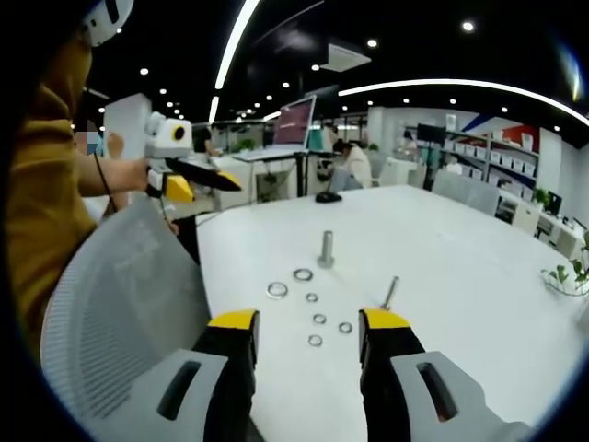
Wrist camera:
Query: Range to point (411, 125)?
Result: 3.86 m
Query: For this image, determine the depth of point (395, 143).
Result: 4.34 m
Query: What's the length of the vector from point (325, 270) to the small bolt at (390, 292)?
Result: 0.13 m
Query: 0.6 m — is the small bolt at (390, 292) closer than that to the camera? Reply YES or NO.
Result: YES
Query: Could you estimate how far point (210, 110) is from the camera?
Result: 4.29 m
